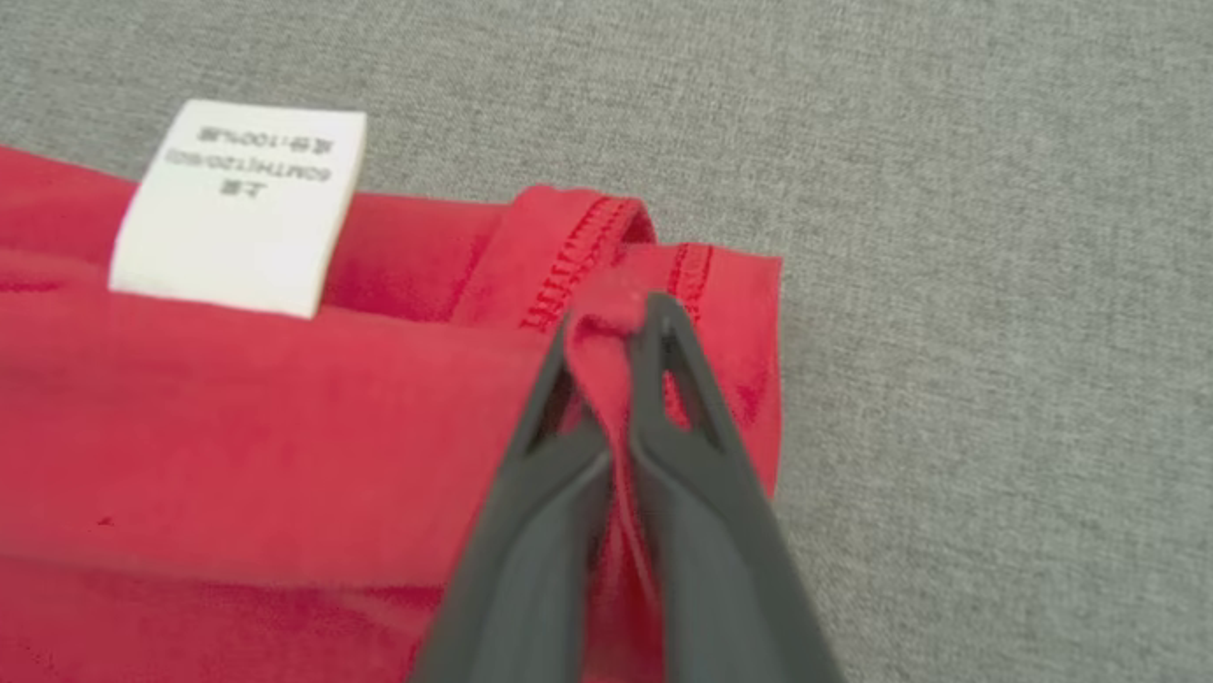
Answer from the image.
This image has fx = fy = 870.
Operator: Do you know how wide the white care label is (cm)? No need to be exact. Tell me briefly.
Robot: 3 centimeters wide.
